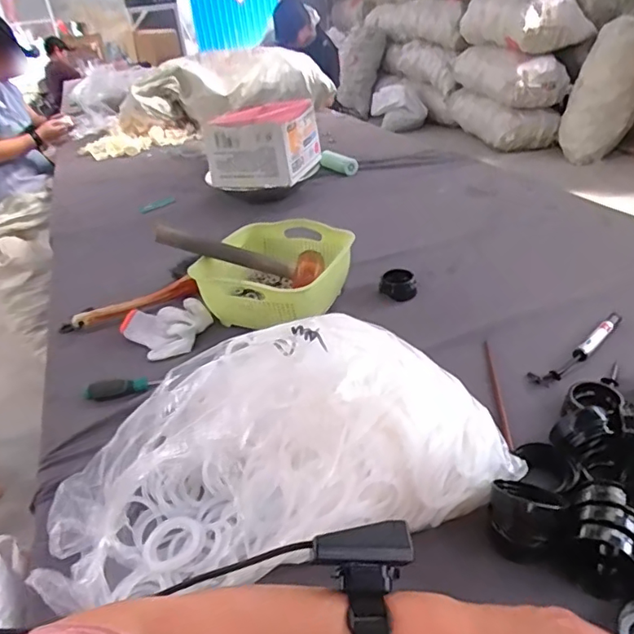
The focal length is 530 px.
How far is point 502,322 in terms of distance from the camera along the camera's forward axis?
0.819 metres

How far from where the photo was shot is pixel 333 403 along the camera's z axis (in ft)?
1.454

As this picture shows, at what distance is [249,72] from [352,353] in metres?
2.184

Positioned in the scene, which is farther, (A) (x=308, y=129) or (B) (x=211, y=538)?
(A) (x=308, y=129)

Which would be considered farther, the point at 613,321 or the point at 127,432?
the point at 613,321

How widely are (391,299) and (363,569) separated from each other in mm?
613

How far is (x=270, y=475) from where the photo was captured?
0.538 meters

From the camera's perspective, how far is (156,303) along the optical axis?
1006 millimetres

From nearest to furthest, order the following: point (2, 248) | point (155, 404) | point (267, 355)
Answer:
point (267, 355)
point (155, 404)
point (2, 248)

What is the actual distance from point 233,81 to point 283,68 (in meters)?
0.258

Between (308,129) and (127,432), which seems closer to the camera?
(127,432)

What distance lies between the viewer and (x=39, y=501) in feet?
2.054

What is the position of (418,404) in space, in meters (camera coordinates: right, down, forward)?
(0.091, 0.078, 0.472)

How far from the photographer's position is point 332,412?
44.4 cm

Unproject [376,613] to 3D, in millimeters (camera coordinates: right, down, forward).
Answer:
(38, 190, 338)

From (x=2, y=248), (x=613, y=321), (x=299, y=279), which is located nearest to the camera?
(x=613, y=321)

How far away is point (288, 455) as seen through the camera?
529 millimetres

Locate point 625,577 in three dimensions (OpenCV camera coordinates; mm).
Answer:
(271, 229, 464)

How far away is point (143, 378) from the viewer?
0.788 metres

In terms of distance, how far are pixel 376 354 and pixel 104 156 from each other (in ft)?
7.462

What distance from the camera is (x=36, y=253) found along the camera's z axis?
81.06 inches

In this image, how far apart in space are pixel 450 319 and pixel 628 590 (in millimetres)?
456

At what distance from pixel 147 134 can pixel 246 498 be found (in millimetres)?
2325
